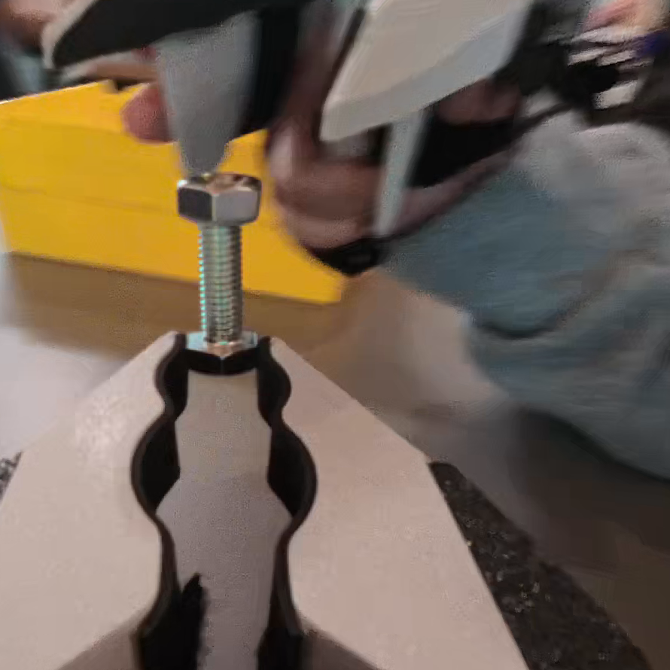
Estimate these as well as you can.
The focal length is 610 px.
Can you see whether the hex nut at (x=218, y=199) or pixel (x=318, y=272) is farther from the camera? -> Pixel (x=318, y=272)
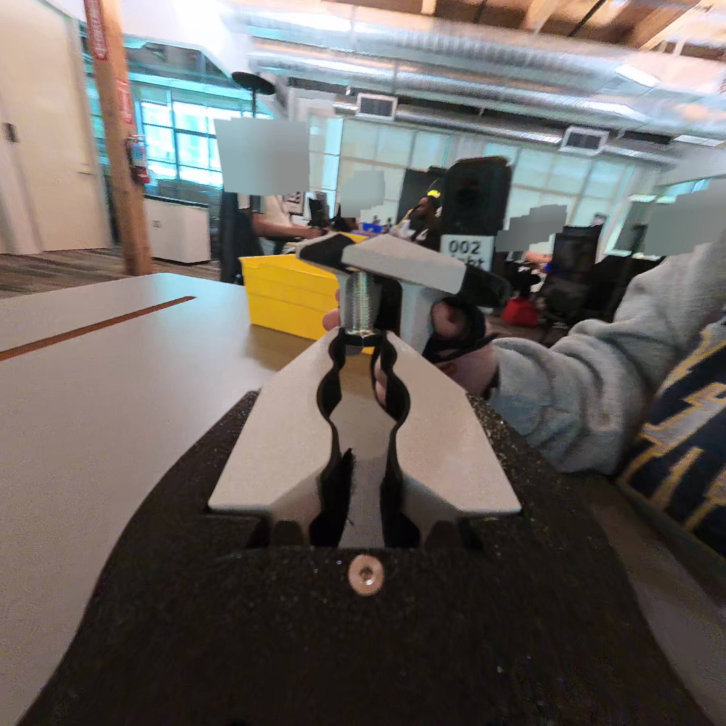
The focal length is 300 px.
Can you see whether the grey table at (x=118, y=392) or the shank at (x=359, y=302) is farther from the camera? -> The grey table
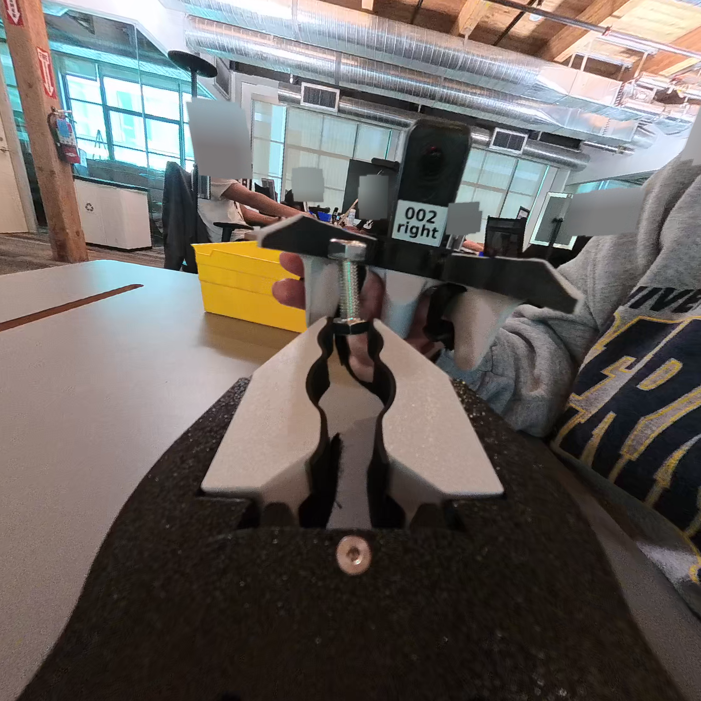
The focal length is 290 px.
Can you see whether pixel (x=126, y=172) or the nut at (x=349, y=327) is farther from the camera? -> Pixel (x=126, y=172)
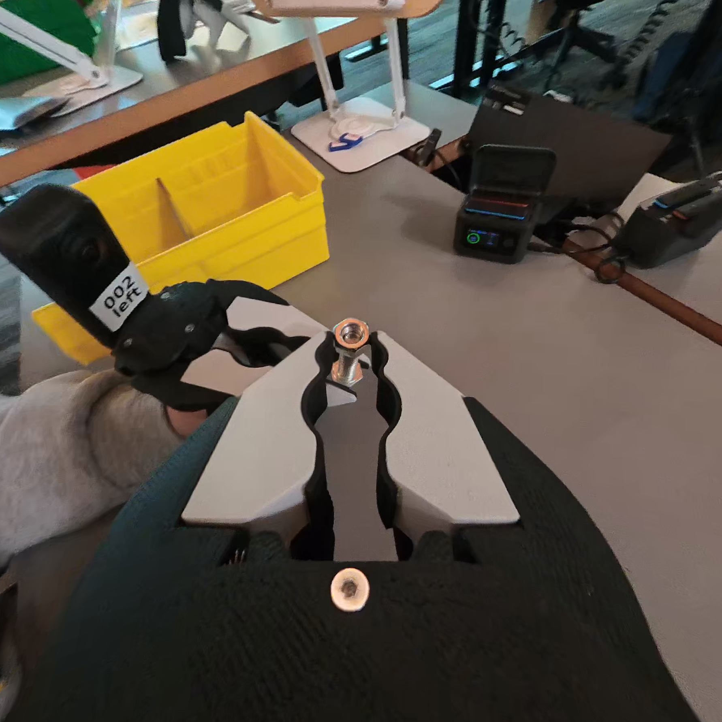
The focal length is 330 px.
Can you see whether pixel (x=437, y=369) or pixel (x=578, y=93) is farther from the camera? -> Pixel (x=578, y=93)
